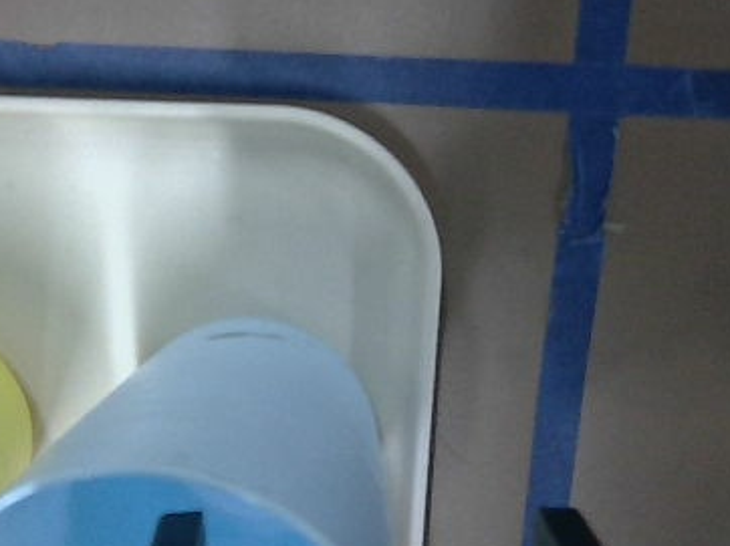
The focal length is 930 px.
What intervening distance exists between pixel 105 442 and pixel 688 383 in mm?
133

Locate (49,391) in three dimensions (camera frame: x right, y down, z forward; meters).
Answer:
(-0.076, 0.029, 0.222)

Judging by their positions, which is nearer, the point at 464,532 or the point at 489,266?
the point at 489,266

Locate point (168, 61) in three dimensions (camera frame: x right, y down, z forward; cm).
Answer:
(-4.2, -4.5, 19.6)

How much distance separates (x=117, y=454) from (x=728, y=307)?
137 mm

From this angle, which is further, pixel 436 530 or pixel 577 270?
pixel 436 530

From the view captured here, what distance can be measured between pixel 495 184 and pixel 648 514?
88 millimetres

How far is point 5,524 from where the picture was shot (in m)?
0.152

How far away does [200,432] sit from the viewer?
0.146m

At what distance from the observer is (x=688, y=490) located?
22.4 centimetres

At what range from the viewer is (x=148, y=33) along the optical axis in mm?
195

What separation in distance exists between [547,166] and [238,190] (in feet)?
0.217

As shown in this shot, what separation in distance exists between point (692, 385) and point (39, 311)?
0.149 m

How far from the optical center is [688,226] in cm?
20.3

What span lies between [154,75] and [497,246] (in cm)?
8.3

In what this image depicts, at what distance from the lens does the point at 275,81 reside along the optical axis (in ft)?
0.646

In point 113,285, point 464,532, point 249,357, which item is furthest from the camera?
point 464,532

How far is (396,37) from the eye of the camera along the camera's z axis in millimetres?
192

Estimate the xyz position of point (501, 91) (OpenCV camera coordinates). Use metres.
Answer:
(0.028, -0.038, 0.195)

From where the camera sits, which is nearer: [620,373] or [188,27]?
[188,27]

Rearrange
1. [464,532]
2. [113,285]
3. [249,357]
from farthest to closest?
[464,532]
[113,285]
[249,357]

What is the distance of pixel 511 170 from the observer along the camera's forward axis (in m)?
0.201

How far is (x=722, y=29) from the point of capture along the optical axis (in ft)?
0.618
